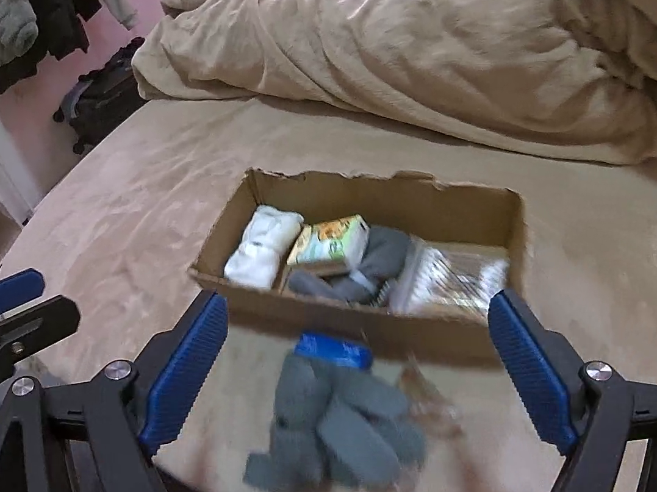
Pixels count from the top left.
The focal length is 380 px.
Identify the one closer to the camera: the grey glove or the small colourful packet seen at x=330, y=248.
the grey glove
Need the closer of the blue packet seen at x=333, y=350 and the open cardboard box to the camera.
the blue packet
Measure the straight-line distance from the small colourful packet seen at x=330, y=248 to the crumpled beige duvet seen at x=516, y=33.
approximately 30.1cm
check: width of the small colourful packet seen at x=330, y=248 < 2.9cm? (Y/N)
N
